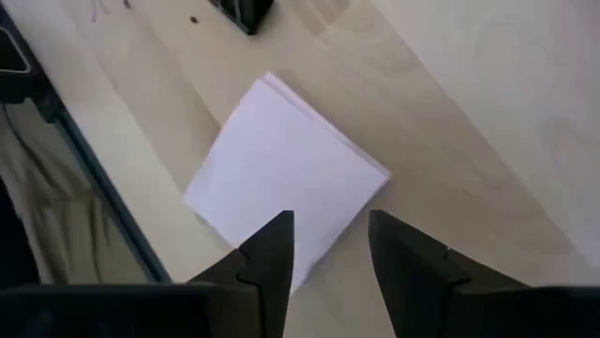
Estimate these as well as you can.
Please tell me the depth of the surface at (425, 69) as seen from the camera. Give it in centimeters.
12.3 cm
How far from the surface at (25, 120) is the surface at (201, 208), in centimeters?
40.8 cm
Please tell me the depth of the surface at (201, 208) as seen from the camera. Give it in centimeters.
15.4 cm
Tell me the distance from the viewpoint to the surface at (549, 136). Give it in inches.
4.3 in
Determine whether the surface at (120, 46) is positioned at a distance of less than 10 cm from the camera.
no
